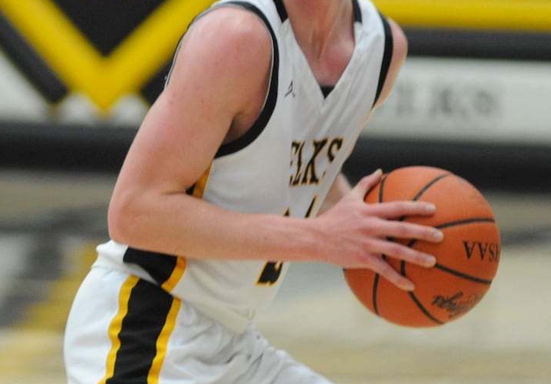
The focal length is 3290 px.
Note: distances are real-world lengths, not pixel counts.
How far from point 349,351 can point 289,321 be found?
1.10 metres

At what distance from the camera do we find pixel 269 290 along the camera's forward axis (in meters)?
6.00

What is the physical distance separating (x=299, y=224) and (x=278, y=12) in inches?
18.3

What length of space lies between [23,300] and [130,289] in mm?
7844

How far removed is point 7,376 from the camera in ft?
35.5

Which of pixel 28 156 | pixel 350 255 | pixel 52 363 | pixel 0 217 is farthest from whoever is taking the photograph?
pixel 28 156

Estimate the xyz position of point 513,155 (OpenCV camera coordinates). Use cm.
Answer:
(146, -22, 2013)

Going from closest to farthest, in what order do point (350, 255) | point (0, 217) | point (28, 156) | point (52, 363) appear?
1. point (350, 255)
2. point (52, 363)
3. point (0, 217)
4. point (28, 156)

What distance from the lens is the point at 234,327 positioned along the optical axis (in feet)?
19.5

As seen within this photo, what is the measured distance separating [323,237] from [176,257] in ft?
1.44

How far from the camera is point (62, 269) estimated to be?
1501 cm

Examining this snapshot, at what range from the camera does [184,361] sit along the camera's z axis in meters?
5.67

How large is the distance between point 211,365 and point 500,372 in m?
5.57

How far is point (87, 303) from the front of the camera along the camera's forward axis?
5.74 metres

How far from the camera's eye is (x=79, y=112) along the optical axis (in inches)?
829

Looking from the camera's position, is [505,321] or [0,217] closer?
[505,321]

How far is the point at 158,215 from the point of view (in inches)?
211

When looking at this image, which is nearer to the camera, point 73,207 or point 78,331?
point 78,331

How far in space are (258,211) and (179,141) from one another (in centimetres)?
45

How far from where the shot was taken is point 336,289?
14538mm

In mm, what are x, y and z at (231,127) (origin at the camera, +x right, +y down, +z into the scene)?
(-76, -109, 5605)

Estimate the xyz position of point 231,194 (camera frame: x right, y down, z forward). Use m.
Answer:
(-0.08, 0.00, 5.67)

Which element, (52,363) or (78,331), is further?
(52,363)
